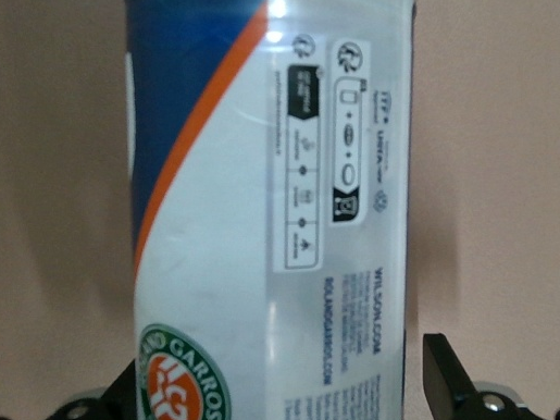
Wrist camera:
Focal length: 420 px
From the current fingertip position, the can is reached by moving 0.1 centimetres to the left, 6.6 centimetres up and 7.2 centimetres back.
